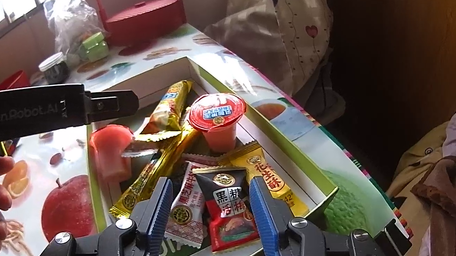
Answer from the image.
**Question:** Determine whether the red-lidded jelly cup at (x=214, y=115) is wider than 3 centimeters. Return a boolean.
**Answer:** True

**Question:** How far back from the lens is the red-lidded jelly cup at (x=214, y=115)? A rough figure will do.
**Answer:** 17 centimeters.

